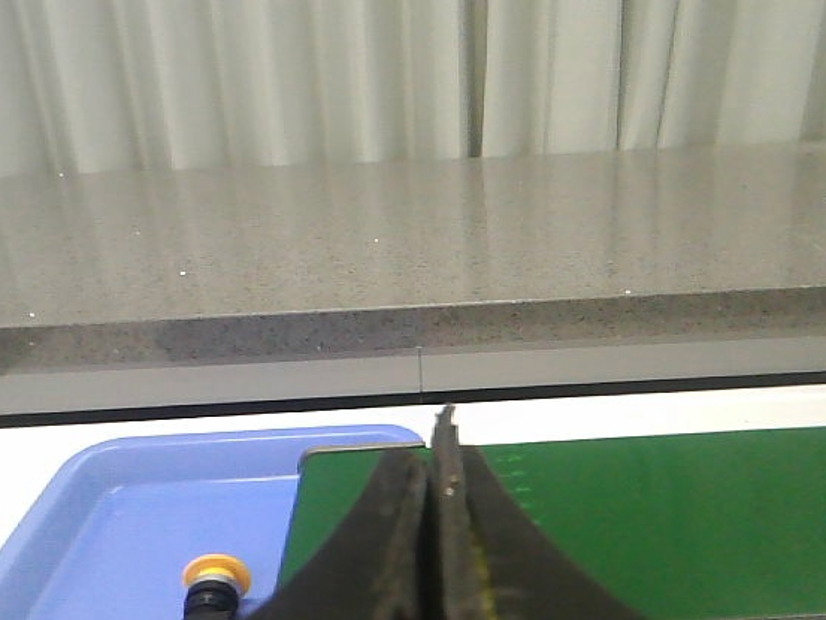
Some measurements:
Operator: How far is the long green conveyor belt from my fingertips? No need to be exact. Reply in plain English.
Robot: My estimate: 31 centimeters.
